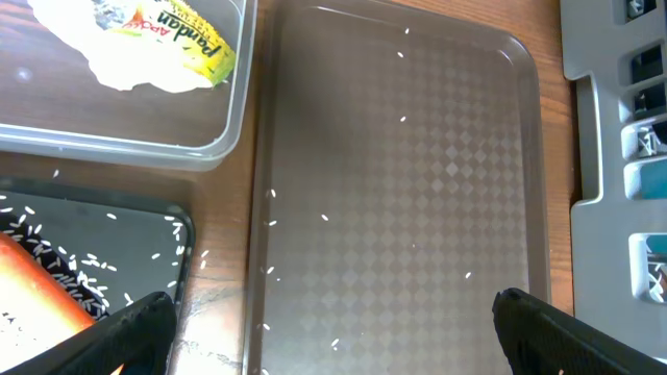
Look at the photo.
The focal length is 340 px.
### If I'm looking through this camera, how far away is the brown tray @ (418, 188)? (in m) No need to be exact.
Looks like 0.33m.

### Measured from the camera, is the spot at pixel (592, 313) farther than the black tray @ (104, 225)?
Yes.

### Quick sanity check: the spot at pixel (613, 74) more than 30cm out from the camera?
Yes.

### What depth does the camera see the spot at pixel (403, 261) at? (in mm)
Its depth is about 314mm.

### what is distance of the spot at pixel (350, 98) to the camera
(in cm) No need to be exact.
Somewhere near 32cm.

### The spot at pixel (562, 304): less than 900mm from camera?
Yes.

